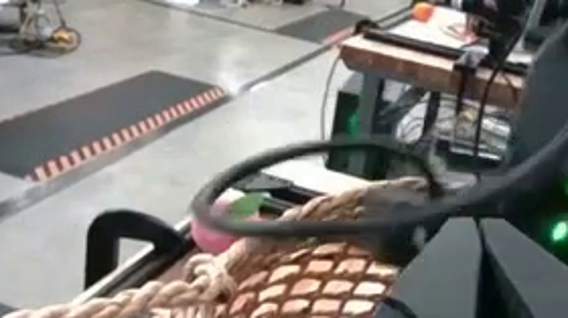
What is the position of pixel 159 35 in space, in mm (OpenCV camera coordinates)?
(-844, -874, 4880)

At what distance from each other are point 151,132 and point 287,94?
1.04 m

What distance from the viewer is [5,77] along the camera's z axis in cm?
377.7

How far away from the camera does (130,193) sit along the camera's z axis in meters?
2.77

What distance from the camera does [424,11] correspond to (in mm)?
2168

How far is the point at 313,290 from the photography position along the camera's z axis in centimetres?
51.8

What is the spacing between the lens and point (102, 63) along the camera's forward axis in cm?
417.5

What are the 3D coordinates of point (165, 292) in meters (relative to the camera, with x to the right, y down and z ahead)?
(-0.049, 0.058, 0.303)

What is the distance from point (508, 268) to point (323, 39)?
5.21 meters

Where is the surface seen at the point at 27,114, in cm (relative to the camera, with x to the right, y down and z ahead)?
(-115.7, -21.2, 335.9)

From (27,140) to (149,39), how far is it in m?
1.80

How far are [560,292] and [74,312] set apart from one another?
229 mm

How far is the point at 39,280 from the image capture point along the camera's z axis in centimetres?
220.3

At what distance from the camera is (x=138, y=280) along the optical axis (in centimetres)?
69.9

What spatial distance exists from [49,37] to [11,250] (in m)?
2.26

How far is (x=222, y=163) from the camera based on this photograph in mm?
3114

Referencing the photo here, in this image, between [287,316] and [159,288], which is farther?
[287,316]

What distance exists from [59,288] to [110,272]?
1.52m

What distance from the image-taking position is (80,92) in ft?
12.18
